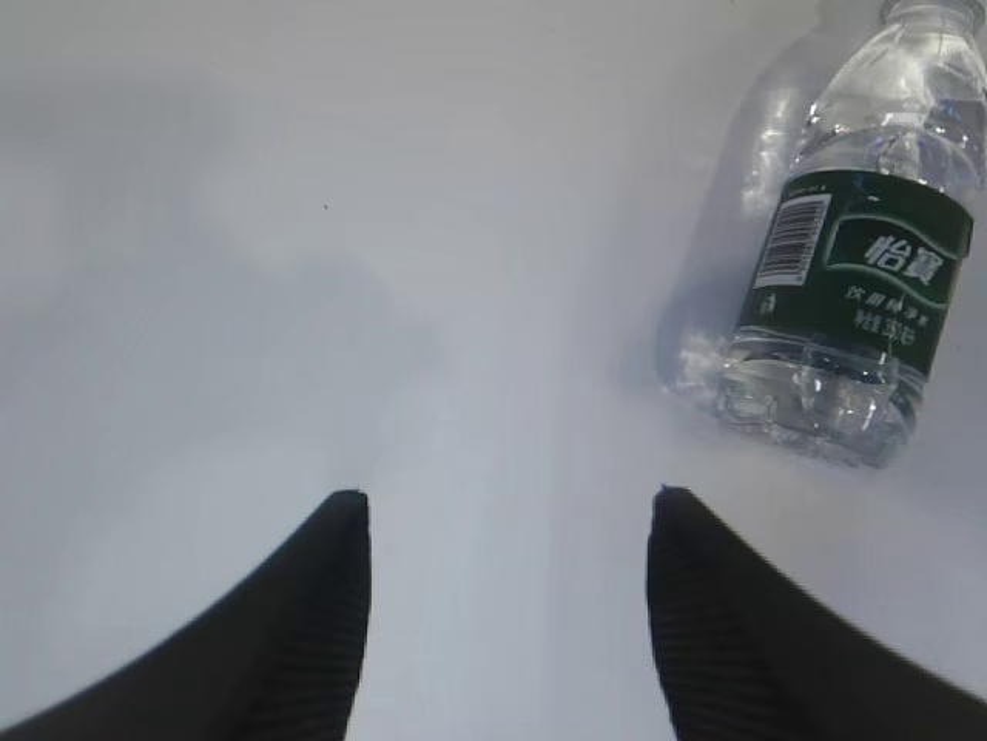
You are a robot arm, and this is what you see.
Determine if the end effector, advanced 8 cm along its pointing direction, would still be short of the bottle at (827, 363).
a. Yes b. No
a
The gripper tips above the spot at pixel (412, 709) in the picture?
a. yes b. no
a
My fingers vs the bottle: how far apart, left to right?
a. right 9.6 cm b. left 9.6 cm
a
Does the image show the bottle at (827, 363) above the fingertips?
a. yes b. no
a
